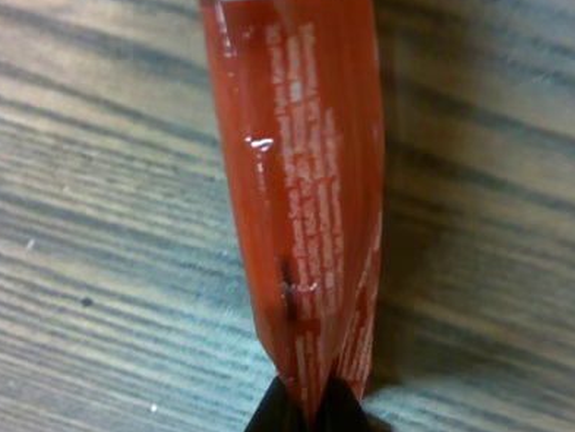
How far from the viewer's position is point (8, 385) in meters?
0.118

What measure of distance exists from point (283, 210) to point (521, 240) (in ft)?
0.137

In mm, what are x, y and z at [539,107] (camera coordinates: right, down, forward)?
(39, -17, 72)

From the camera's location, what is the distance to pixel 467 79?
7.3cm

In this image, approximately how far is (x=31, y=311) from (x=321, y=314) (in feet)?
0.228

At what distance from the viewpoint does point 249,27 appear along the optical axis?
0.066 m

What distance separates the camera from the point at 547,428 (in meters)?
0.091

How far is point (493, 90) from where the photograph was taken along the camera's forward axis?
7.2 cm

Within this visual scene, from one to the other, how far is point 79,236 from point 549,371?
9.6cm

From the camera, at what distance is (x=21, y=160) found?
0.095 m

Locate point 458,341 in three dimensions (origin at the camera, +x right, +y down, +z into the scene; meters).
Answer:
(0.033, 0.024, 0.089)

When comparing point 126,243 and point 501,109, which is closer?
point 501,109

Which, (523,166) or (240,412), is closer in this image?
(523,166)

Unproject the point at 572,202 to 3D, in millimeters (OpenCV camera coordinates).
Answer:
(47, -2, 75)

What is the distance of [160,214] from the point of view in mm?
93

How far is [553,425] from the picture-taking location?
9.0cm

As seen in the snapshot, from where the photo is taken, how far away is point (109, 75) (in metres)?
0.085

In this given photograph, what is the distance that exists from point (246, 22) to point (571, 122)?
51 millimetres

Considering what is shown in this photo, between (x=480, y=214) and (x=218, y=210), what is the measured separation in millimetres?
47

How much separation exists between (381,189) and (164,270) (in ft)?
0.154

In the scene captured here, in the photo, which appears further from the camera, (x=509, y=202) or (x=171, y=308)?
(x=171, y=308)
